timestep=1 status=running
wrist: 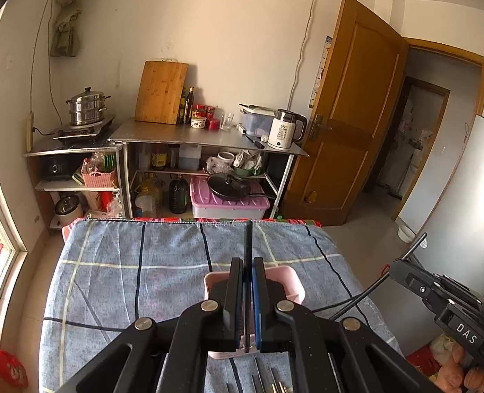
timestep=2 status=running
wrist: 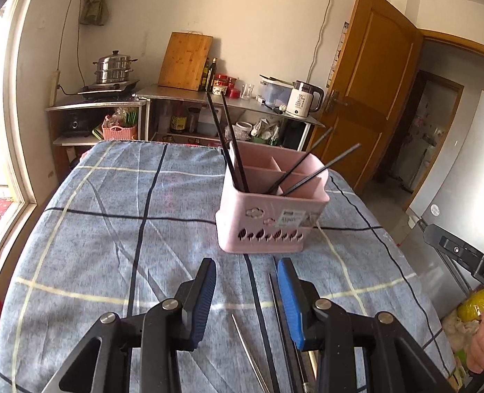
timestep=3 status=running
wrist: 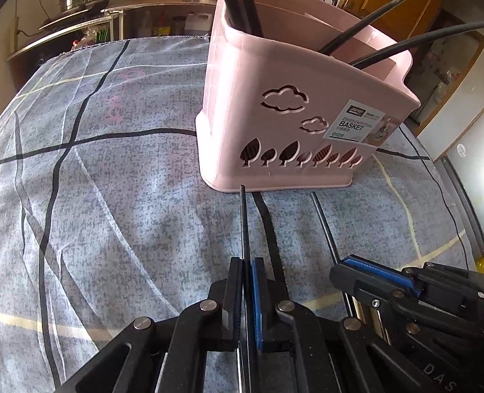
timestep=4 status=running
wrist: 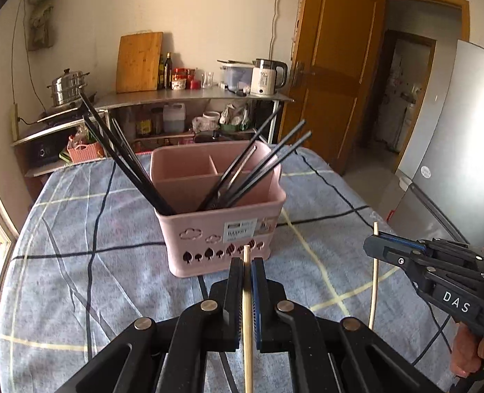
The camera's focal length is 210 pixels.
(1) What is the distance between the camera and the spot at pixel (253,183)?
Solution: Approximately 20 cm.
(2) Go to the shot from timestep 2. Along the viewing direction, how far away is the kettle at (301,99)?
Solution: Approximately 119 cm.
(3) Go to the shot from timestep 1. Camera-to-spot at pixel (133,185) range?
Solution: Approximately 135 cm.
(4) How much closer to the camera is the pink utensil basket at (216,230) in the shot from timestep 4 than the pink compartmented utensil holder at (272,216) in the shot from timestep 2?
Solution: 6 cm.
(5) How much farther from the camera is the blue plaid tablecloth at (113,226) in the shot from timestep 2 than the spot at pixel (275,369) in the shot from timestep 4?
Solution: 12 cm.
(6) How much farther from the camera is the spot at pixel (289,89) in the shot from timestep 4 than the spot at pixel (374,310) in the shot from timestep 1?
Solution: 86 cm.
